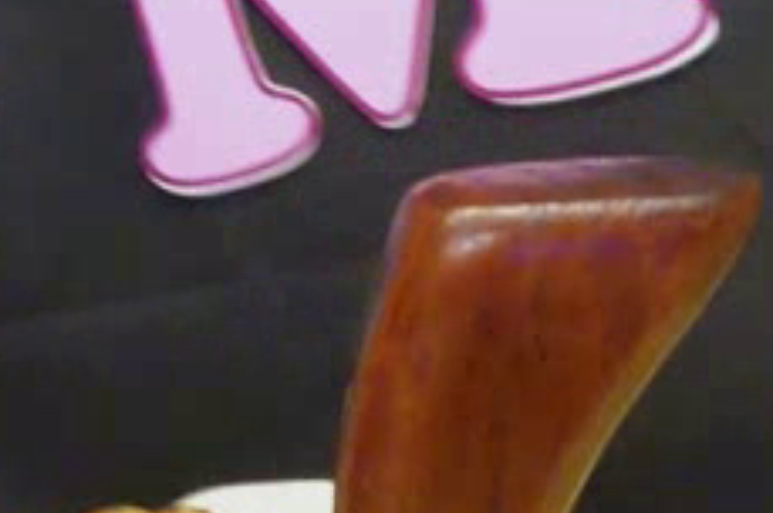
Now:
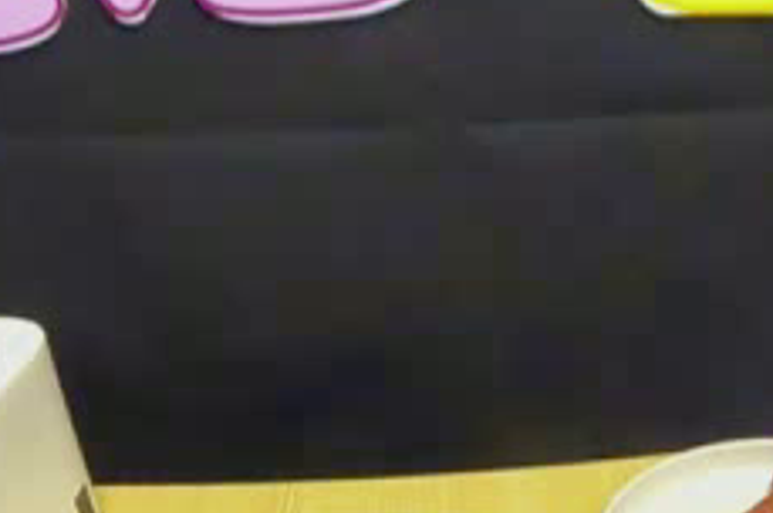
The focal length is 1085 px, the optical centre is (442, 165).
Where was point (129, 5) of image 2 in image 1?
[391, 106]
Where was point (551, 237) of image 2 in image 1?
out of view
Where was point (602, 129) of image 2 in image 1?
out of view
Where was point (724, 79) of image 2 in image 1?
out of view
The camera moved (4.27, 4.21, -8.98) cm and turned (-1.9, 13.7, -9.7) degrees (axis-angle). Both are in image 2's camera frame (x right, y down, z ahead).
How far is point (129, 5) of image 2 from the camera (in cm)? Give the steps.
Same point in image 1: (391, 106)
Lens distortion: too large to triangulate
Depth ≈ 70.1 cm
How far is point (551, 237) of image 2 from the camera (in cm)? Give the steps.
Same point in image 1: out of view, so can't triangulate
Depth ≈ 76.7 cm
